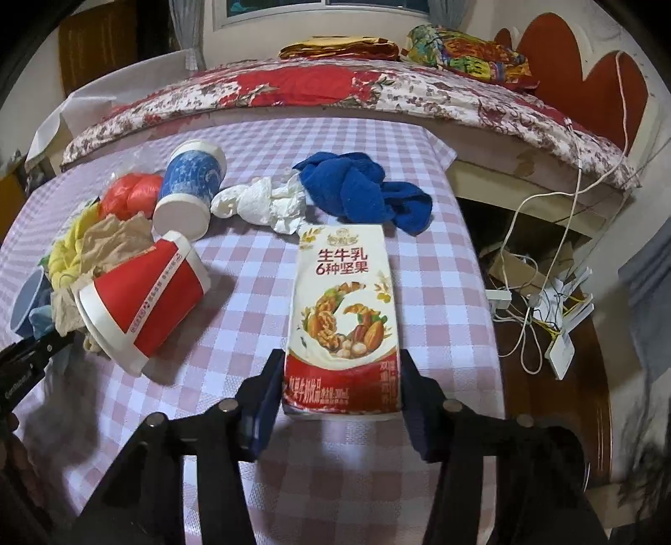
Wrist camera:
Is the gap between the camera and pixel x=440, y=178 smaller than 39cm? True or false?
True.
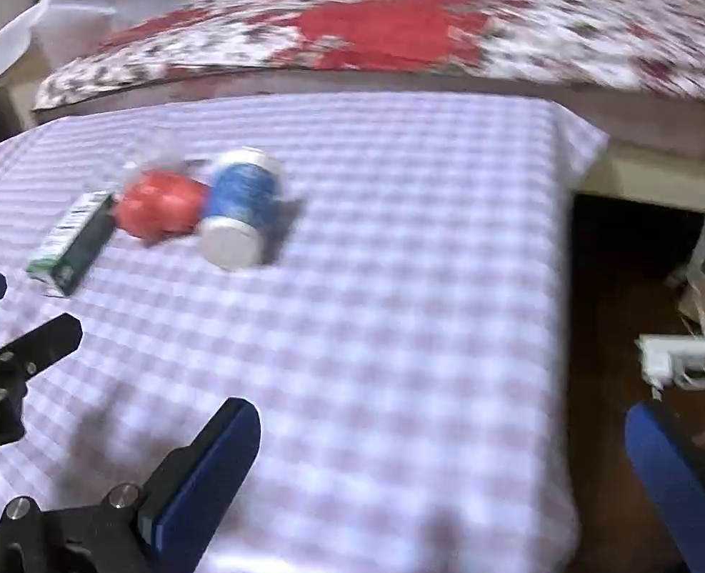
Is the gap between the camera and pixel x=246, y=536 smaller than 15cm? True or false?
False.
